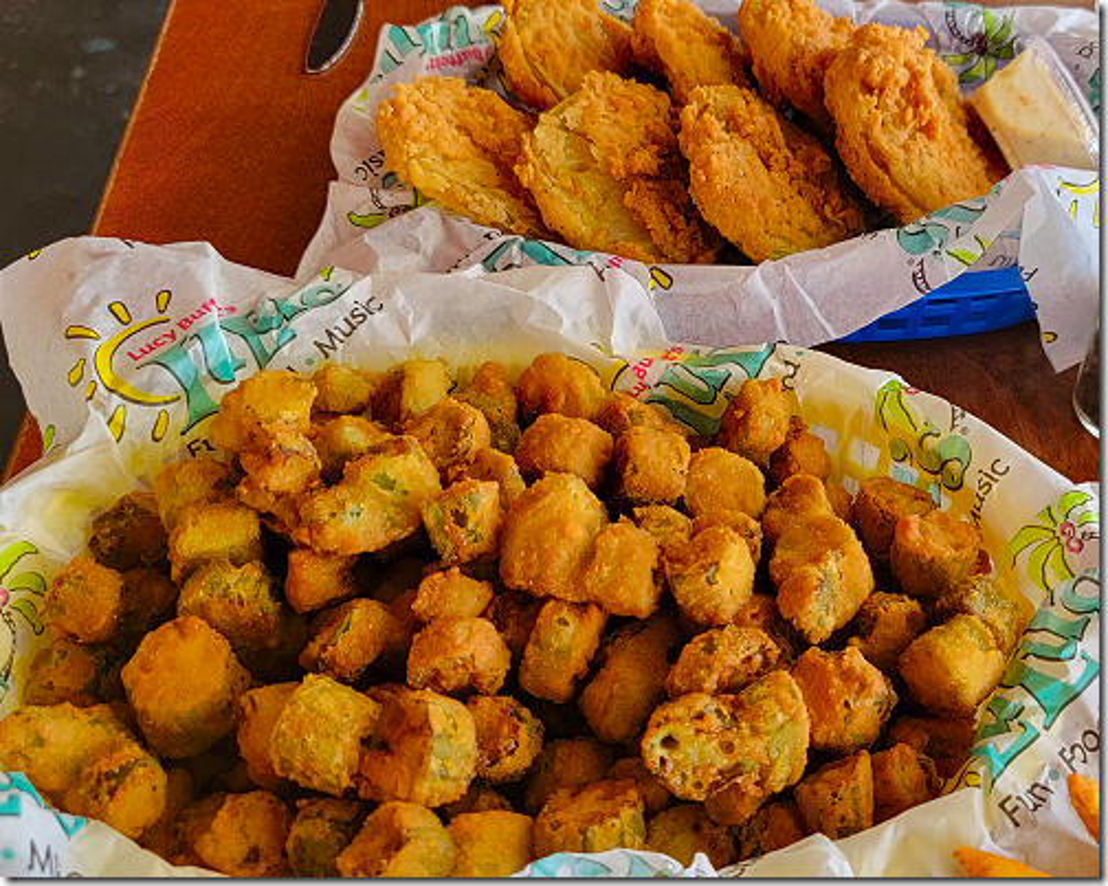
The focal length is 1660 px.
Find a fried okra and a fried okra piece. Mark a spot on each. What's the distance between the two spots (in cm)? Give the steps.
Fried okra: pixel (370, 500), depth ≈ 39.6 cm
Fried okra piece: pixel (730, 741), depth ≈ 35.8 cm
Difference in the image plane ≈ 9.7 cm
Depth difference = 39.6 − 35.8 = 3.8 cm
Distance = √(difference in the image plane² + depth difference²) = √(9.7² + 3.8²) = 10.4 cm
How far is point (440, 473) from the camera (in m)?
0.416
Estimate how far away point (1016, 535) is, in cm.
41.2
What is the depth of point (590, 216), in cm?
51.5
